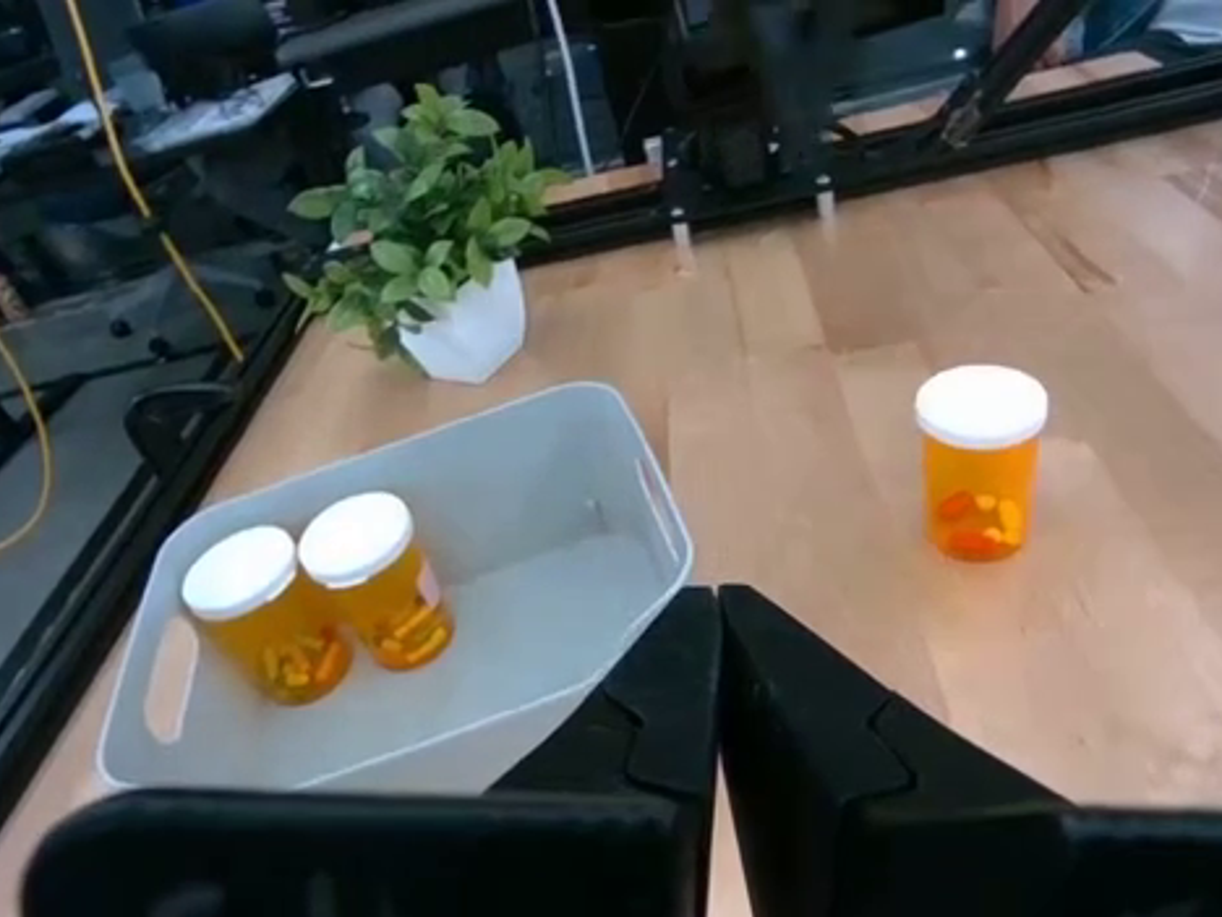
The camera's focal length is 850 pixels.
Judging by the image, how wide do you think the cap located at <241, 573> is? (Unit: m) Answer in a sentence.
The real width of the cap located at <241, 573> is roughly 0.046m.
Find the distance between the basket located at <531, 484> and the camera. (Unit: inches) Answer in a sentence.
Relative to the camera, the basket located at <531, 484> sits at a depth of 14.4in.
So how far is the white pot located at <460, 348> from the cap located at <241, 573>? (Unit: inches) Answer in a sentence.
Measured in 3D, the distance from the white pot located at <460, 348> to the cap located at <241, 573> is 8.4in.
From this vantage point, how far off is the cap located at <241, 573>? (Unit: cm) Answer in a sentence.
From where the picture was taken, the cap located at <241, 573> is about 33.2cm away.
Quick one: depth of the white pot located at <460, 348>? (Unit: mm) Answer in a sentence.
The camera sees the white pot located at <460, 348> at a depth of 502mm.
